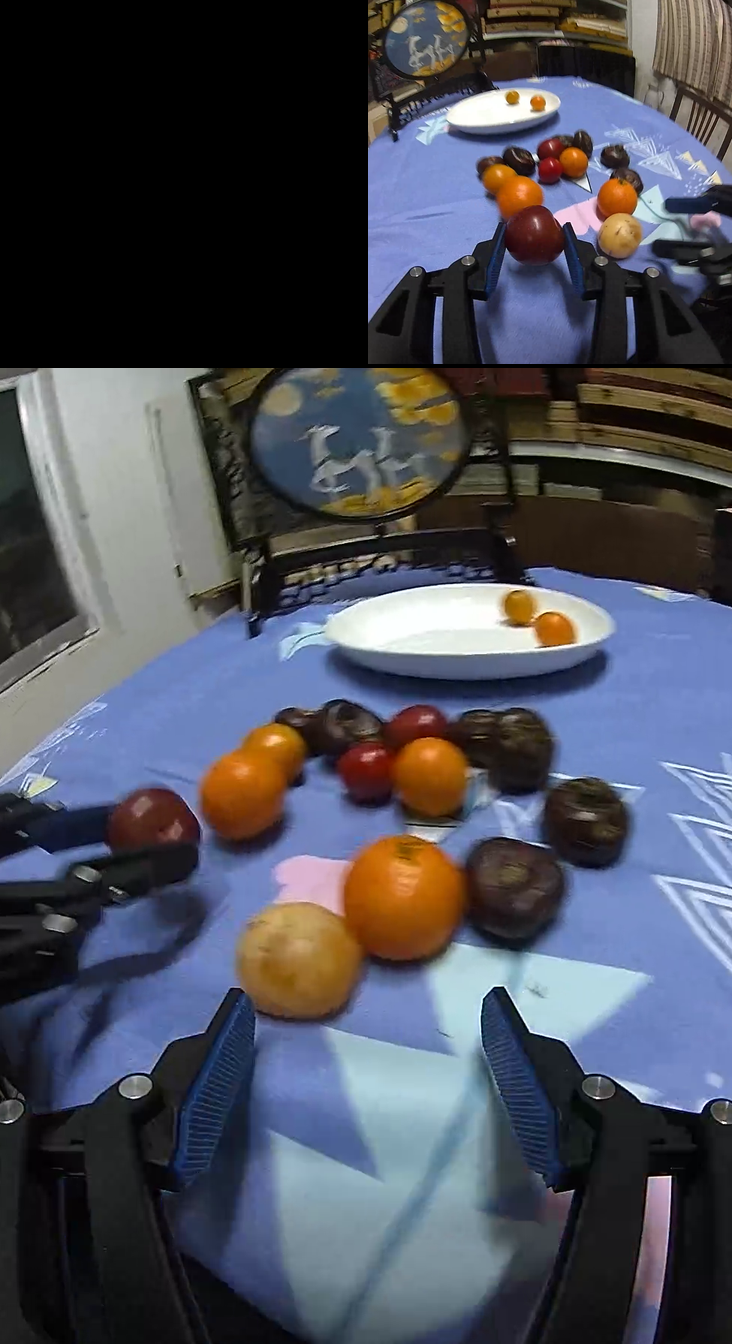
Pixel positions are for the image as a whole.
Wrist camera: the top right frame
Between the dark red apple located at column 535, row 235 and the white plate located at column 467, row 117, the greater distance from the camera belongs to the white plate.
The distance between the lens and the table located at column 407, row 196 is 0.191 meters.
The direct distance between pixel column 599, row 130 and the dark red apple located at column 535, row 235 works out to 0.302 meters.
